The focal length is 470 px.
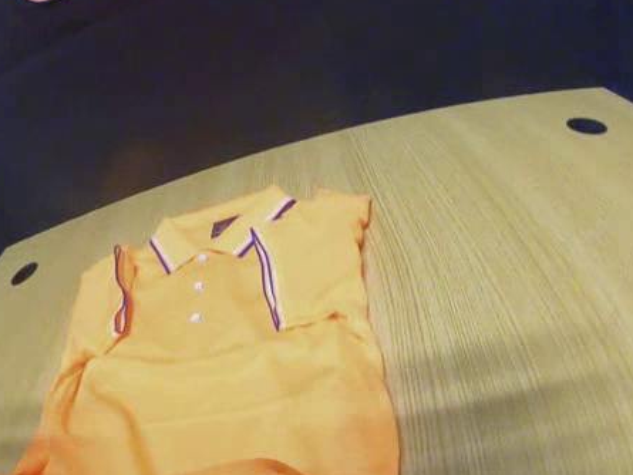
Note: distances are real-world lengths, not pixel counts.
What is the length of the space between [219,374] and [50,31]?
543 millimetres

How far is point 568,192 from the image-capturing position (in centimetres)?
37.8

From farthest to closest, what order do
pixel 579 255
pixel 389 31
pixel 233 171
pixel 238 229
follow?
1. pixel 233 171
2. pixel 389 31
3. pixel 238 229
4. pixel 579 255

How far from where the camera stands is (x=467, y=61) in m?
0.578

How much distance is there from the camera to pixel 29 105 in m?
0.551

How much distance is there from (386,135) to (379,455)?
476mm

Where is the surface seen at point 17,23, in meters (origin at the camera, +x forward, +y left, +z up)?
(0.458, 0.362, 0.357)

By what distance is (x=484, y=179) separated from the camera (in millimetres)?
436

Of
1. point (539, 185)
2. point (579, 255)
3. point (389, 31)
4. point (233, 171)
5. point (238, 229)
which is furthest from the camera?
point (233, 171)

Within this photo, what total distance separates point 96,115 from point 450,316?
1.825 ft

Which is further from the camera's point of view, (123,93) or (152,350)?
(123,93)

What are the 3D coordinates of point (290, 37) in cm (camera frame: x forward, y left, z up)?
(54.3, 1.7, 29.5)

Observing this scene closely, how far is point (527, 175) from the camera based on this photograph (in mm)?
423

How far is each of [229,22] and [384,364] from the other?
49.1 centimetres

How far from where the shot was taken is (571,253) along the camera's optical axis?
1.019 ft

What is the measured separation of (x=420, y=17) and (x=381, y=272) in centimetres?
41.4

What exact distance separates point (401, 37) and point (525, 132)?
20.5 centimetres

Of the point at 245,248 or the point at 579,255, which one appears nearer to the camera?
the point at 579,255

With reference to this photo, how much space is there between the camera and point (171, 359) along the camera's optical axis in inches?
12.38

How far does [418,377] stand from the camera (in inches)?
10.05

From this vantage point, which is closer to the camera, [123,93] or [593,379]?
[593,379]

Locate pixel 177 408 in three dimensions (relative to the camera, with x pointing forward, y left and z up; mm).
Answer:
(272, 90, -128)

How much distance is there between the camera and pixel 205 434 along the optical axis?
24.9 centimetres
